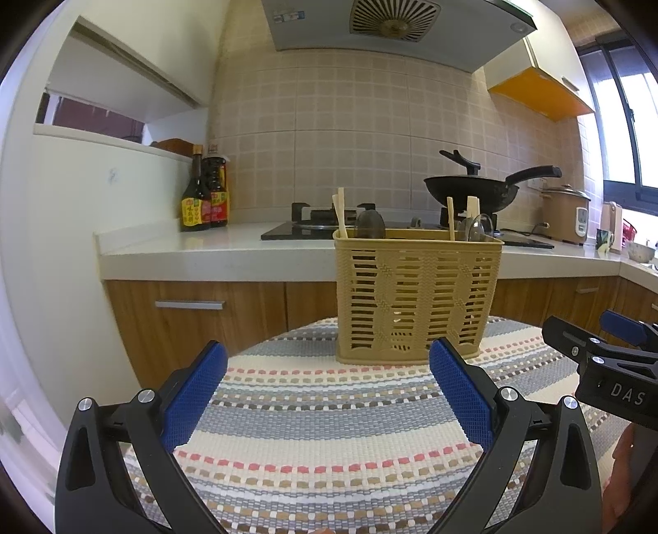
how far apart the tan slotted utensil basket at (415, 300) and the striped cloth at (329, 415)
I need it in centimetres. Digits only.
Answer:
14.3
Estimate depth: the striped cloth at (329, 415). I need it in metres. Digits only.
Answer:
0.208
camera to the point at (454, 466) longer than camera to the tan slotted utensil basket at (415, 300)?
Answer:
No
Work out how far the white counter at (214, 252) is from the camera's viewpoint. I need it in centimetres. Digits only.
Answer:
36.3
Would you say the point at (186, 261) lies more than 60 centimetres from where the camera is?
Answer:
No
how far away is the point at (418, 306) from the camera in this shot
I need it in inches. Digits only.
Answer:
9.9
